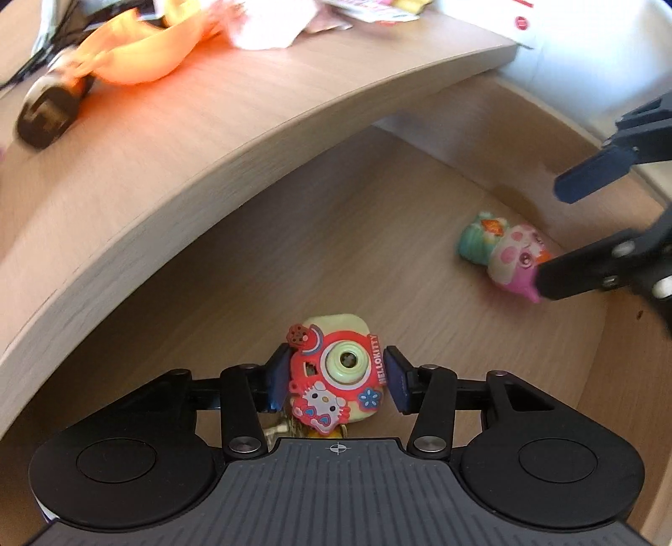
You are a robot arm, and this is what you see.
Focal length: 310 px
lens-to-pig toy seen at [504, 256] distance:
7.1 inches.
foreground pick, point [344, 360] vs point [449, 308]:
Point [344, 360].
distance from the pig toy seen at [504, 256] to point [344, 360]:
4.8 inches.
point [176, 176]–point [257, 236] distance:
5.3 inches.
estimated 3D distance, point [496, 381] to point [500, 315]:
5.0 inches.
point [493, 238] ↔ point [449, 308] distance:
2.2 inches.
